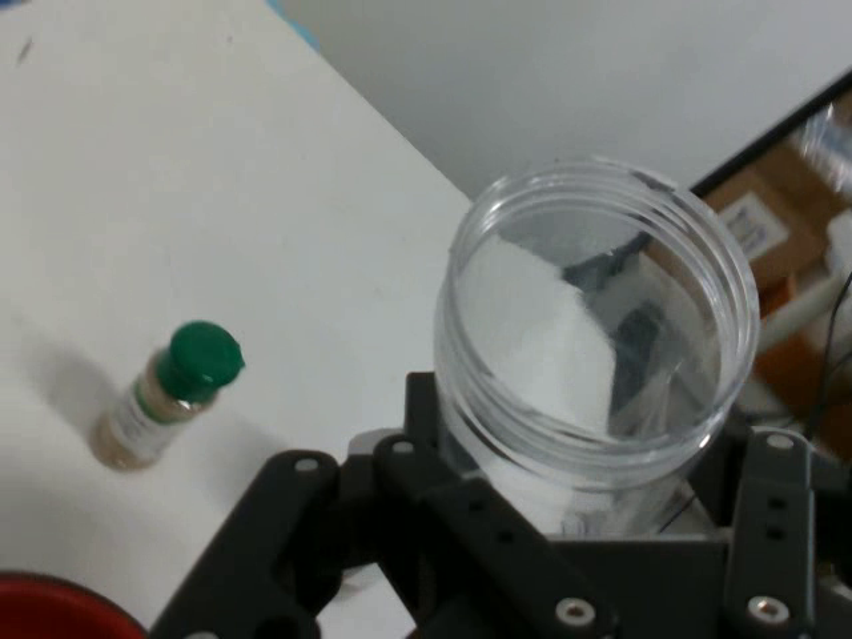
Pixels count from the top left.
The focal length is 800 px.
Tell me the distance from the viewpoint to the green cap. 38.2 cm
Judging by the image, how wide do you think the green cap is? 4.0 cm
